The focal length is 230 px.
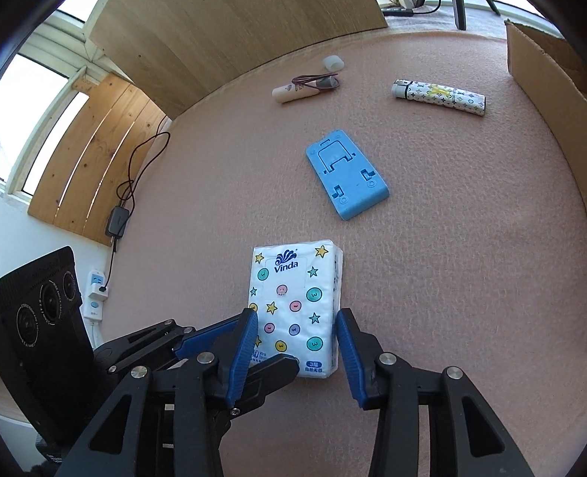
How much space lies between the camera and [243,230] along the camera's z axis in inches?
7.81

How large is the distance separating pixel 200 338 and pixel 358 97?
236 millimetres

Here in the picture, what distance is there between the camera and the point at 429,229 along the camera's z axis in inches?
4.69

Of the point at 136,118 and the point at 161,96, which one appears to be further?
the point at 136,118

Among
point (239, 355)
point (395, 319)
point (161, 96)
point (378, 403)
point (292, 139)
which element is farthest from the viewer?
point (161, 96)

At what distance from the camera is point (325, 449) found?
0.100 metres

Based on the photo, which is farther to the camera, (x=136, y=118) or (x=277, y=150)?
(x=136, y=118)

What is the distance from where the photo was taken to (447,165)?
0.405 feet

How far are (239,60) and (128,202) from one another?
40.3 cm

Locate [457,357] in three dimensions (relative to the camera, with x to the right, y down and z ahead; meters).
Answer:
(0.087, 0.061, 0.087)

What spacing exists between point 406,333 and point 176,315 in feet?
0.722

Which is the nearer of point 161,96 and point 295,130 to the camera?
point 295,130

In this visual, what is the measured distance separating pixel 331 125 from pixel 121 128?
61.4 centimetres

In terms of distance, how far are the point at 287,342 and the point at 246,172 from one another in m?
0.173

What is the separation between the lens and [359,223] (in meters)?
0.145

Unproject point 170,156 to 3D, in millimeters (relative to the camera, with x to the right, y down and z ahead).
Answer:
(-239, -164, 387)

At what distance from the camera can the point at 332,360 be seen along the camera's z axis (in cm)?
10.6

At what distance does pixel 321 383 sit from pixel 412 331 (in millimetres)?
63

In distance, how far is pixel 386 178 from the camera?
14.4 cm

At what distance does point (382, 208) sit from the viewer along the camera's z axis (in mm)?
140

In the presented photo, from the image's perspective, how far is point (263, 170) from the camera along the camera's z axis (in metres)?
0.213

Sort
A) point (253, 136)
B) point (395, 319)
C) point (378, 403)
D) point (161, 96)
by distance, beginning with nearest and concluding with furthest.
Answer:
point (378, 403) → point (395, 319) → point (253, 136) → point (161, 96)

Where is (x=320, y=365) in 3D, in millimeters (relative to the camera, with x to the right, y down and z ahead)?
(14, 63, 103)
